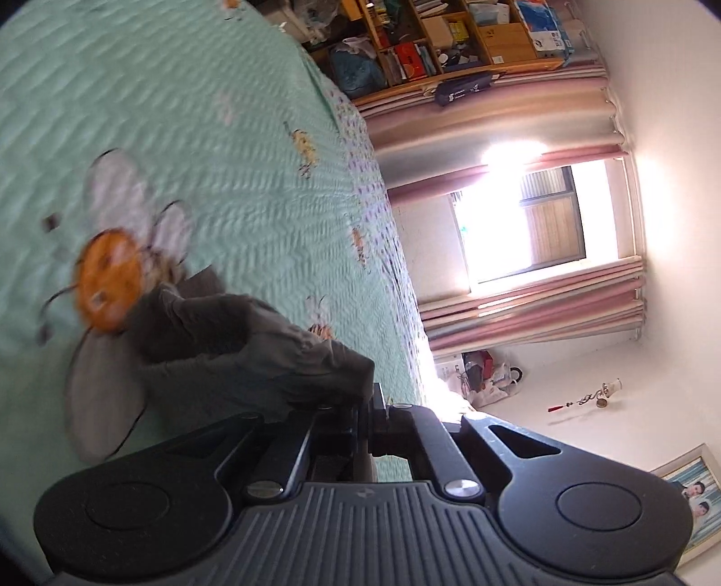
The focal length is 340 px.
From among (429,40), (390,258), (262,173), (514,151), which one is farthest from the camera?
(514,151)

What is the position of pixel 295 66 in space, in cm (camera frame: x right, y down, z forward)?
(-14.3, -50.9, 55.4)

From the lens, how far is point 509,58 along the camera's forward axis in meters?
1.54

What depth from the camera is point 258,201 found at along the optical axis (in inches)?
13.88

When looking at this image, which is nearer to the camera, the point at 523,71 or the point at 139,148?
the point at 139,148

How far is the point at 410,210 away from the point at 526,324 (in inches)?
51.24

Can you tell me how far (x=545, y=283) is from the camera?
7.874 feet

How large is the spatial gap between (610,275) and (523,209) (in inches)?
43.21

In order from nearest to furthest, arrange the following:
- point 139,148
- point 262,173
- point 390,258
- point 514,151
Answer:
point 139,148 < point 262,173 < point 390,258 < point 514,151

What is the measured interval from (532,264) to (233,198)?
333.9 centimetres

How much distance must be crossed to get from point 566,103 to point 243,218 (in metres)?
2.65

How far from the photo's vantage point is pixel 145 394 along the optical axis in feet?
0.53

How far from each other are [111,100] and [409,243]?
2.48 m

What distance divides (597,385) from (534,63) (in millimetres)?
2471

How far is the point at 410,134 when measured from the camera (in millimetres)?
2041

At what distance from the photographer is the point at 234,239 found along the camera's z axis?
29.3 centimetres

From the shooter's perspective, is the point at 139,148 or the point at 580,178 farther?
the point at 580,178

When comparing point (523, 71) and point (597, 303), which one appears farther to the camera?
point (597, 303)

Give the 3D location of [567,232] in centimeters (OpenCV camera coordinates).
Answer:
(208.3, -81.1, 293.6)

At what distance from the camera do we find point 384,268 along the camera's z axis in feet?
3.41

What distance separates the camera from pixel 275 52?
0.46 meters

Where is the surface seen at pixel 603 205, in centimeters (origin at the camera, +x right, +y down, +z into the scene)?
(208.8, -92.8, 229.4)

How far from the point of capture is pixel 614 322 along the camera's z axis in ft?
7.82
